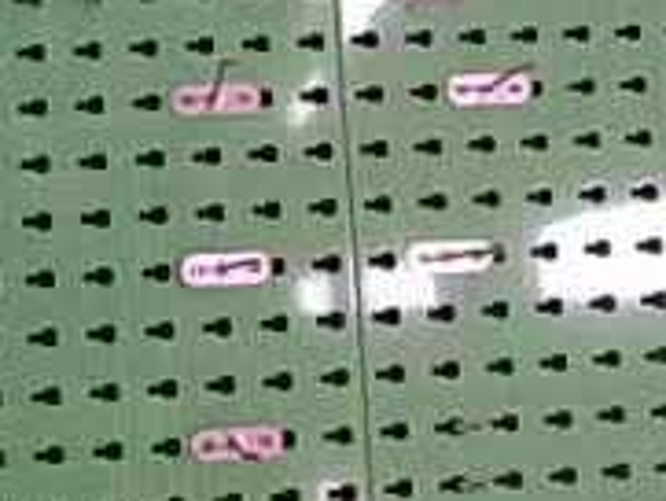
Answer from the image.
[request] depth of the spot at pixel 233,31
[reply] The camera is 0.779m from the spot at pixel 233,31.
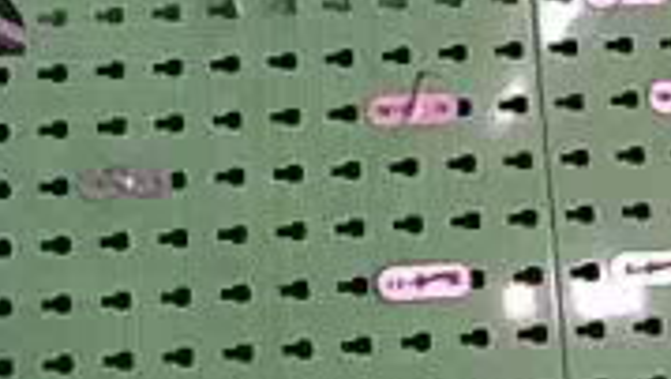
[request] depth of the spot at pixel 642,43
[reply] The camera is 0.790m from the spot at pixel 642,43.
